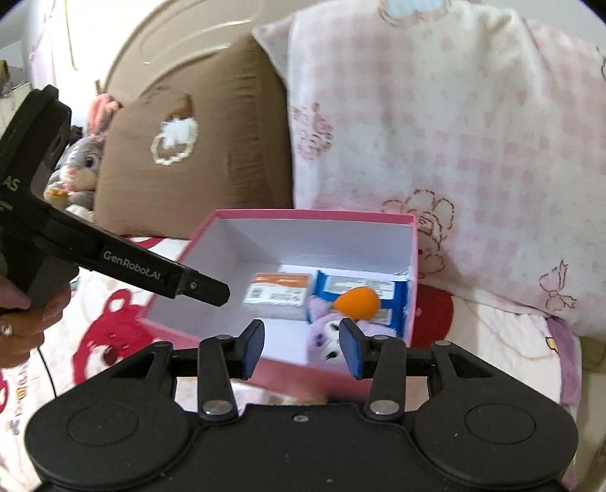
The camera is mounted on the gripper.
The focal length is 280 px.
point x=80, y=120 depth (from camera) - 1.051 m
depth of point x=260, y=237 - 0.410 m
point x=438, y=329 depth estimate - 0.309 m
